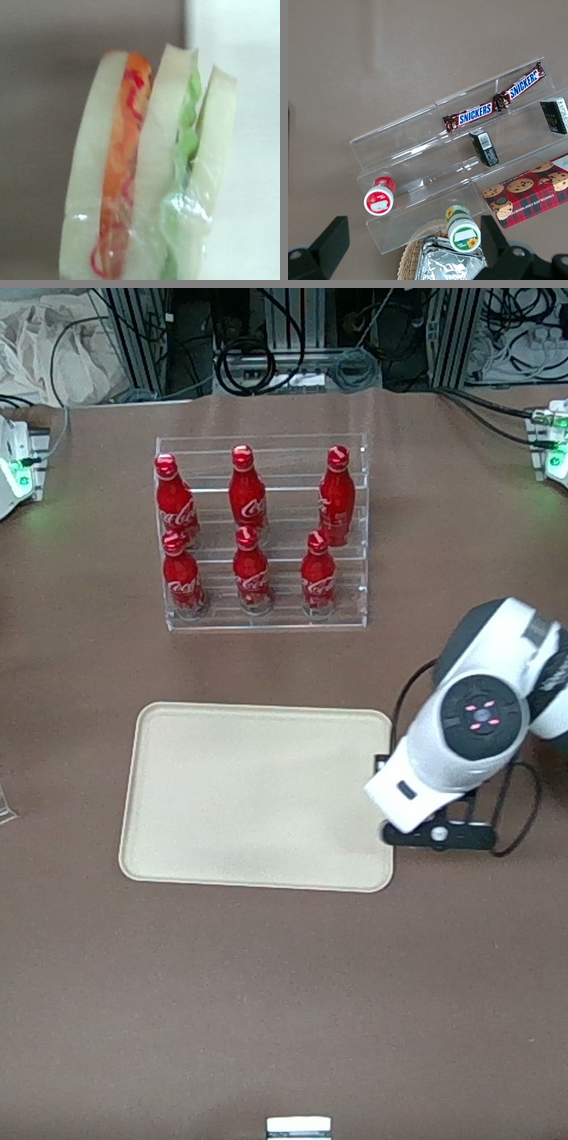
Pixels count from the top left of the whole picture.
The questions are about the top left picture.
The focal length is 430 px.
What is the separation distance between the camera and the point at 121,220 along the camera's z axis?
0.394 feet

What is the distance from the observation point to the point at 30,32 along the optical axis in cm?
24.8

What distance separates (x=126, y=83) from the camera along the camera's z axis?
14.4cm

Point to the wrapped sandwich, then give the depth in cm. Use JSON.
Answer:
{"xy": [140, 217], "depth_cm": 12.0}

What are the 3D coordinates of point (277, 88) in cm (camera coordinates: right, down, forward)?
(8.1, -3.0, 24.1)

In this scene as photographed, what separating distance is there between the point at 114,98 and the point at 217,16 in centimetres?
11.8

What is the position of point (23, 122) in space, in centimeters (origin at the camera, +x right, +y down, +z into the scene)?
(-6.8, -1.1, 26.5)

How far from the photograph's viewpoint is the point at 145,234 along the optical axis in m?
0.12

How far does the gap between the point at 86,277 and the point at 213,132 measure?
6.0 cm

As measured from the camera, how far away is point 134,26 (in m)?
0.24

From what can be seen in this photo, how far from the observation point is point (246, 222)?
27.0 cm

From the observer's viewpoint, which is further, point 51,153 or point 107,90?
point 51,153

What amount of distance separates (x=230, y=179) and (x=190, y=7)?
10.6 centimetres

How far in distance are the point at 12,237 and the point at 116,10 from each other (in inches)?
6.29

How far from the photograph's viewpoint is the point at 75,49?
9.77 inches

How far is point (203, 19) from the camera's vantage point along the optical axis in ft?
0.77

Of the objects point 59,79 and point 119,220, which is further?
point 59,79

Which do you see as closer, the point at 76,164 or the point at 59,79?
the point at 76,164
